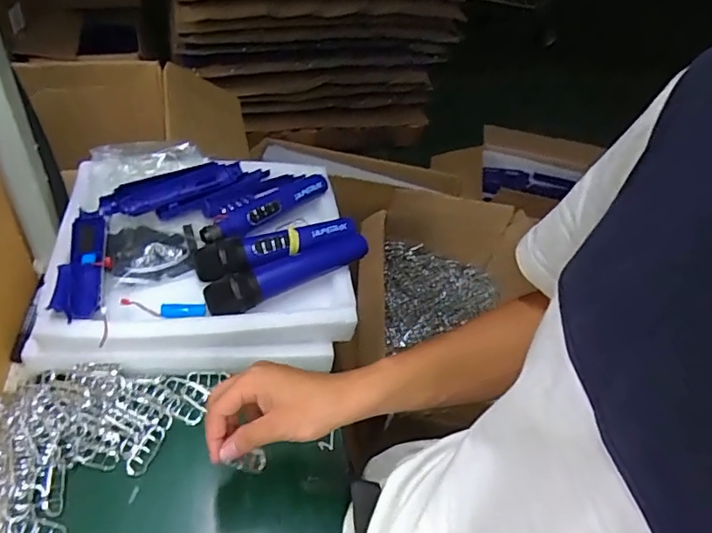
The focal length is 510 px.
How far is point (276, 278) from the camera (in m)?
0.58
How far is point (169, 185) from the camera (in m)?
0.66
